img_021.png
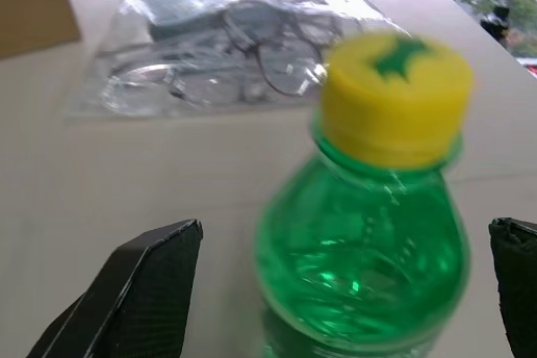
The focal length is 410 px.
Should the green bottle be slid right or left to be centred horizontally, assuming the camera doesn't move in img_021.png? left
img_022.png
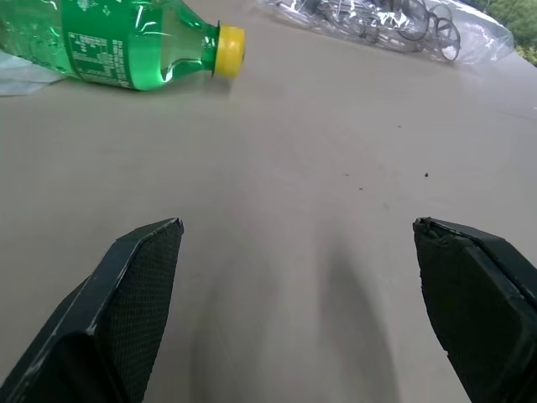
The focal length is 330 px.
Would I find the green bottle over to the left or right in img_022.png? left
